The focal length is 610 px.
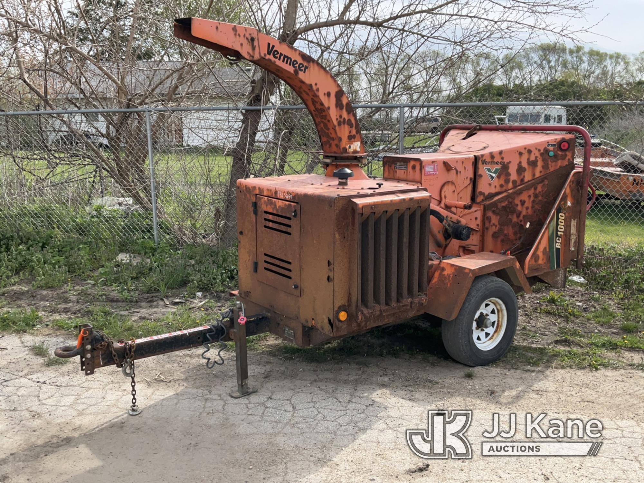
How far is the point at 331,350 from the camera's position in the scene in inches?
207

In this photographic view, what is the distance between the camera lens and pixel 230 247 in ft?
25.8

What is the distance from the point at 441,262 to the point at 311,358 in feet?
4.48

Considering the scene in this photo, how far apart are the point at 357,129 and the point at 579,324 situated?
3047 mm

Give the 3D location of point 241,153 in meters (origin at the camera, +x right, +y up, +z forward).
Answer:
(-1.02, 1.12, 7.68)

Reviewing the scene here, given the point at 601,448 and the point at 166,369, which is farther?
the point at 166,369

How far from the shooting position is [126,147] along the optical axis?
8586mm

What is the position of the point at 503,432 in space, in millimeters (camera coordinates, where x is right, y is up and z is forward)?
(1160, -1221, 3871)

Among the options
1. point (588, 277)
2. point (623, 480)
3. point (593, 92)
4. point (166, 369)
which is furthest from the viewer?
point (593, 92)

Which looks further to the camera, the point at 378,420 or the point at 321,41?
the point at 321,41

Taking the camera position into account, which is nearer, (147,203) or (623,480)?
(623,480)

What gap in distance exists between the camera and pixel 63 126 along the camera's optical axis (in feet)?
28.9

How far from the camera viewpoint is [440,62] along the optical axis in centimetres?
766

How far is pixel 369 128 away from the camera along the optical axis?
7.85 m

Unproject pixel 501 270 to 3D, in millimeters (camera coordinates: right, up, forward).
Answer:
(1520, -246, 5129)

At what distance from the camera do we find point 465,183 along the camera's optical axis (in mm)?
5160

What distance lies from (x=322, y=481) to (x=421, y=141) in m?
5.43

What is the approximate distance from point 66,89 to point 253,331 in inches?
245

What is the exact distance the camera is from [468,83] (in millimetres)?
7816

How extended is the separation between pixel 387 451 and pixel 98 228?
6.26 meters

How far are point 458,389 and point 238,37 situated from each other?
2993mm

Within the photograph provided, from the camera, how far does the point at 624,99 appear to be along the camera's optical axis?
23.9ft

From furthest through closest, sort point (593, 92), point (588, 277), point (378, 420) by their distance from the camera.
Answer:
point (593, 92) > point (588, 277) > point (378, 420)
